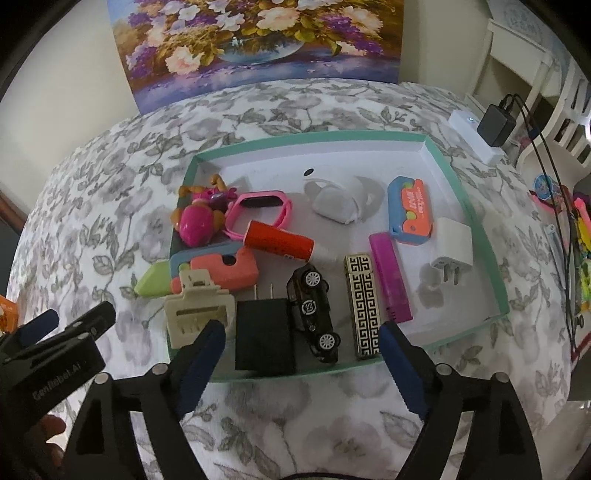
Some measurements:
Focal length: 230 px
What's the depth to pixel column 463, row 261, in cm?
The camera is 16.2 cm from pixel column 463, row 261.
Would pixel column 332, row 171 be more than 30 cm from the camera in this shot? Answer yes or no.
No.
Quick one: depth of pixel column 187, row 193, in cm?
Maybe 19.6 cm.
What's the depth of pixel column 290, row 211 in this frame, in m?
About 0.217 m.
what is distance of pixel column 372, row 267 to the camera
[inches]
Depth: 7.5 in.
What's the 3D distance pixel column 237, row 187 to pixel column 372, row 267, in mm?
Roughly 164 mm.
